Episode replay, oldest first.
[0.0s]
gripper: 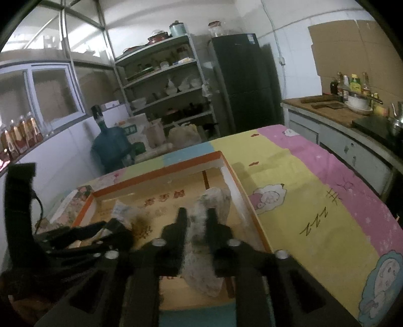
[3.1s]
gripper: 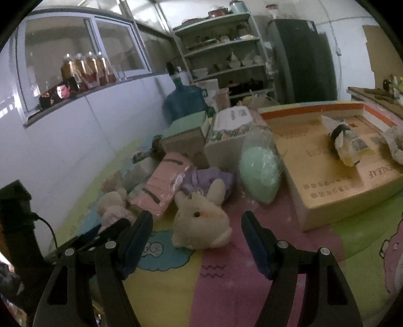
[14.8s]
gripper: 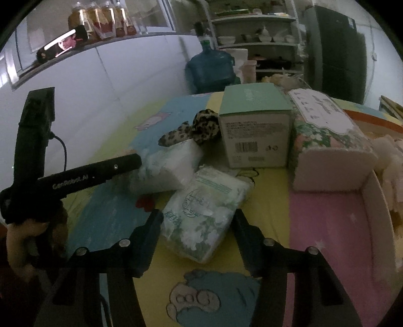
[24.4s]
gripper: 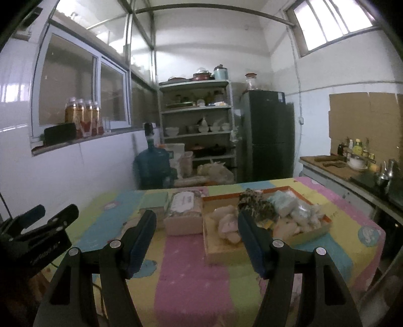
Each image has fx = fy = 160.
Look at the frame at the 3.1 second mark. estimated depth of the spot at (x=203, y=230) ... 0.121 metres.
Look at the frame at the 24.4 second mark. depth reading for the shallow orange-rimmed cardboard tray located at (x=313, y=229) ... 0.241 metres.
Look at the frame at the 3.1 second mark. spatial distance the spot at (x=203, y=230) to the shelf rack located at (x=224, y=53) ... 2.202 metres.
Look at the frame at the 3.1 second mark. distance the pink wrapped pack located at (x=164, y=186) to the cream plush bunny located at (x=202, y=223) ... 0.073 metres.
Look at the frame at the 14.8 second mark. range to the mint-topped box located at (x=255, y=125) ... 0.122 metres.
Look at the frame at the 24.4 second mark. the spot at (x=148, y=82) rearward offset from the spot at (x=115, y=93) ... 0.712 metres.
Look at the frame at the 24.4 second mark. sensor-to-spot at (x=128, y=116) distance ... 1.226 metres.
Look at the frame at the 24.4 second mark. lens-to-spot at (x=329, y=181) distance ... 0.785 metres.
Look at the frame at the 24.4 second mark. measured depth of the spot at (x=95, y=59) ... 0.613 metres.
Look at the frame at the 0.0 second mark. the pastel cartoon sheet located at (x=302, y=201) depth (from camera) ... 0.161 metres.
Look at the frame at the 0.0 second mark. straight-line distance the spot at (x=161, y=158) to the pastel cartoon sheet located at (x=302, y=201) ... 0.350 metres.
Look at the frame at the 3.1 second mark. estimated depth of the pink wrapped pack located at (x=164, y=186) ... 0.176 metres.
